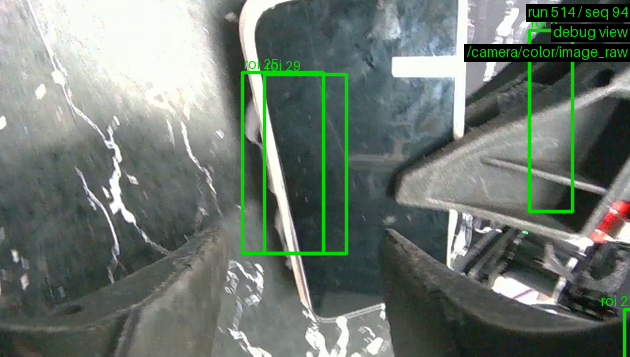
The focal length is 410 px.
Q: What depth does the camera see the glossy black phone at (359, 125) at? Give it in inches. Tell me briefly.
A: About 5.9 inches.
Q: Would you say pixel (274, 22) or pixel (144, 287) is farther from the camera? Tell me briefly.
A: Pixel (274, 22) is the more distant one.
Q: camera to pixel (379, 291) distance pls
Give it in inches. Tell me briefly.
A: I'd say 7.6 inches.
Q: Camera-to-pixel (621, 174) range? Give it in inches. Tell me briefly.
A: 6.0 inches.
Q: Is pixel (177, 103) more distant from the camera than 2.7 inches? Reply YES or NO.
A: YES
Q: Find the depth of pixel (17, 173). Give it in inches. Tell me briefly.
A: About 4.1 inches.
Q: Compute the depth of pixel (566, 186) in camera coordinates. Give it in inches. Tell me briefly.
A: Pixel (566, 186) sits about 6.7 inches away.
